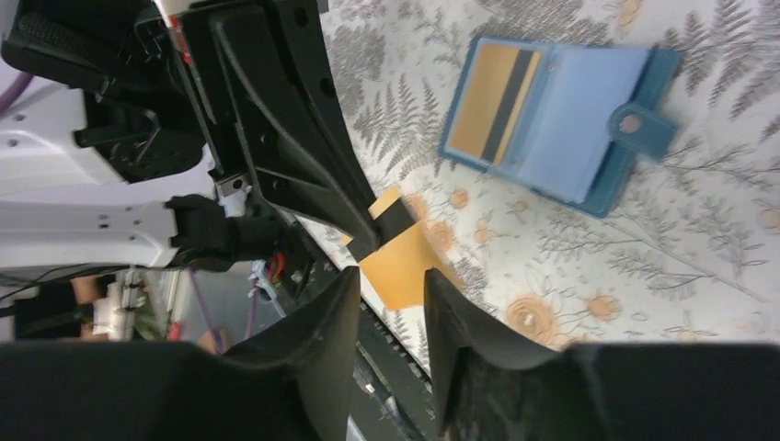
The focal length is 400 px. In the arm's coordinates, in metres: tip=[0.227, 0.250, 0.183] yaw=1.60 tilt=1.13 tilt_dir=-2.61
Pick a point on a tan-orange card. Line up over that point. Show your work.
Tan-orange card: at (410, 265)
Where the gripper would land: (580, 257)
Gap right in the image ≈ -0.021 m
Gap up in the image ≈ 0.001 m
Image right, in the arm's axes = (cos(yaw), sin(yaw)) = (cos(1.60), sin(1.60)) = (-0.029, 1.000)
Image up, in the arm's axes = (-sin(yaw), cos(yaw)) = (-1.000, -0.029)
Move = gap right × image right + gap up × image up = -0.021 × (-0.029, 1.000) + 0.001 × (-1.000, -0.029) = (0.000, -0.021) m
Target = tip + move = (0.227, 0.250) + (0.000, -0.021) = (0.227, 0.229) m
Length of the move = √(0.000² + (-0.021)²) = 0.021 m
Lined up already (within 0.02 m)? 0.021 ≥ 0.02, so no
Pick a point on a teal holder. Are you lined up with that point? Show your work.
Teal holder: at (593, 110)
Where the gripper would land: (580, 257)
Gap right in the image ≈ 0.019 m
Gap up in the image ≈ 0.091 m
Image right, in the arm's axes = (cos(yaw), sin(yaw)) = (cos(1.60), sin(1.60)) = (-0.029, 1.000)
Image up, in the arm's axes = (-sin(yaw), cos(yaw)) = (-1.000, -0.029)
Move = gap right × image right + gap up × image up = 0.019 × (-0.029, 1.000) + 0.091 × (-1.000, -0.029) = (-0.092, 0.016) m
Target = tip + move = (0.227, 0.250) + (-0.092, 0.016) = (0.135, 0.266) m
Length of the move = √((-0.092)² + 0.016²) = 0.093 m
Lined up (within 0.02 m)? 0.093 ≥ 0.02, so no
